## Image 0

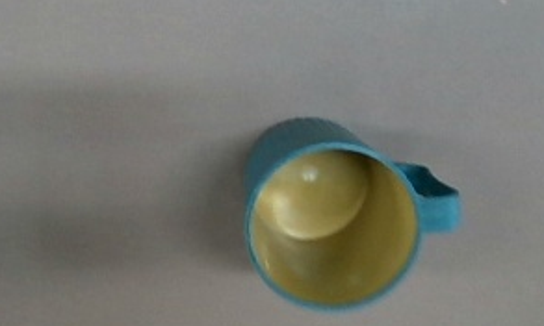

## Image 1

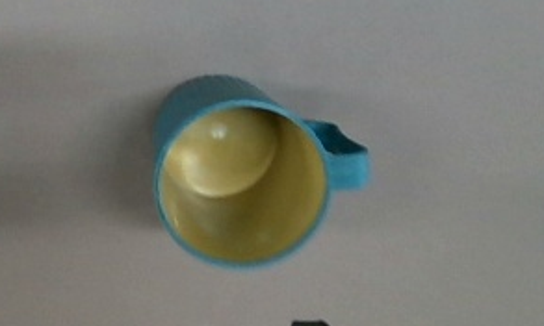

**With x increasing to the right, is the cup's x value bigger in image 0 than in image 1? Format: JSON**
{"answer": "yes"}

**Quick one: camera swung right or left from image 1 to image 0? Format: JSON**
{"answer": "left"}

